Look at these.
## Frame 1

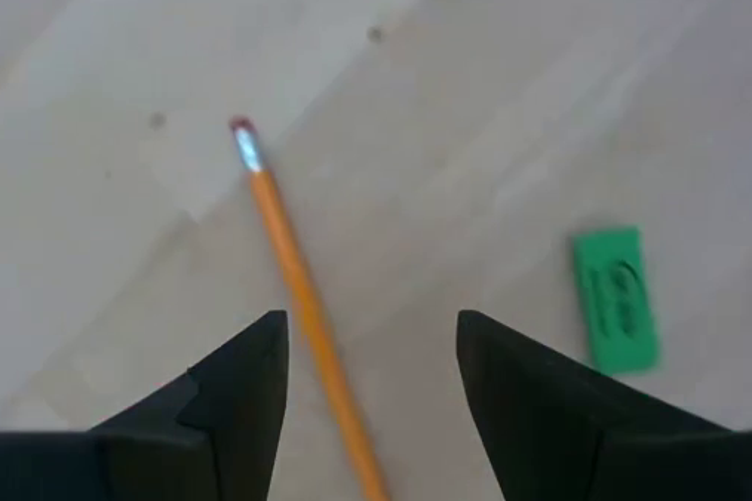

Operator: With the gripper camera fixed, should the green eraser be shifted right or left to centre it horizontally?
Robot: left
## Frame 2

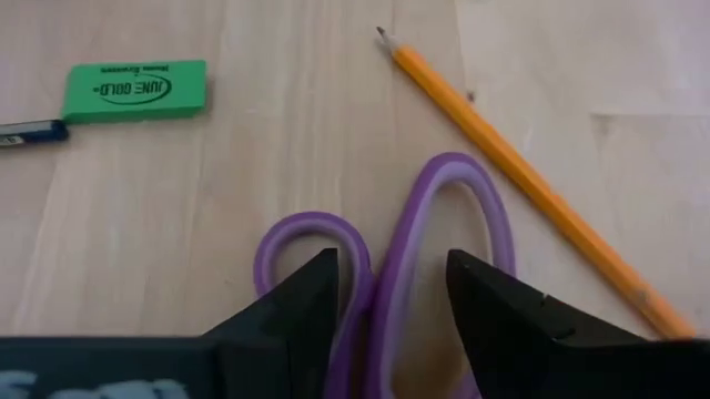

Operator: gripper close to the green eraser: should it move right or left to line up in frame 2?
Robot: left
